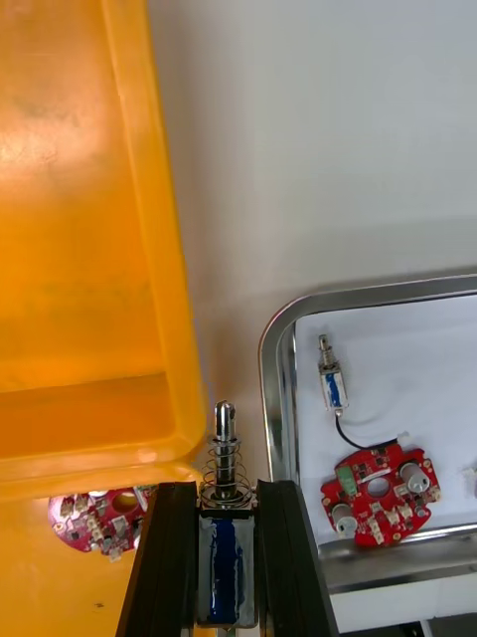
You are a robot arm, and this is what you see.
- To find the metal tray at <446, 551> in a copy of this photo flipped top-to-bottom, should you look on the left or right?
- Right
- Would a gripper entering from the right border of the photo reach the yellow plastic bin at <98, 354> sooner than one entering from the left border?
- No
